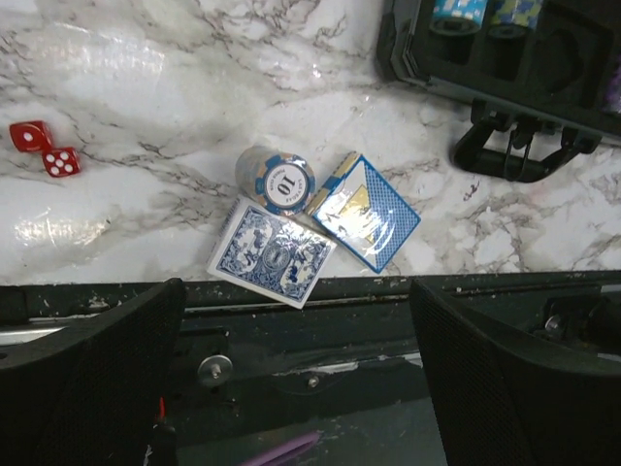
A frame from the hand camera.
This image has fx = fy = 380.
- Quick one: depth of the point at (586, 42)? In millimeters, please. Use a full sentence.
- The point at (586, 42) is at a depth of 340 mm.
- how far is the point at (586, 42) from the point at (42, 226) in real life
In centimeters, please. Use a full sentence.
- Between the point at (42, 226) and the point at (586, 42), the distance is 47.1 cm.
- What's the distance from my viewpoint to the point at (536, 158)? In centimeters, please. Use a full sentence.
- The point at (536, 158) sits 40.9 cm from the camera.
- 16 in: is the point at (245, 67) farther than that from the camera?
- No
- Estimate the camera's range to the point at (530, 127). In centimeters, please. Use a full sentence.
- The point at (530, 127) appears at a camera distance of 34.8 cm.
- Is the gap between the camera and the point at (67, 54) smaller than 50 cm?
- Yes
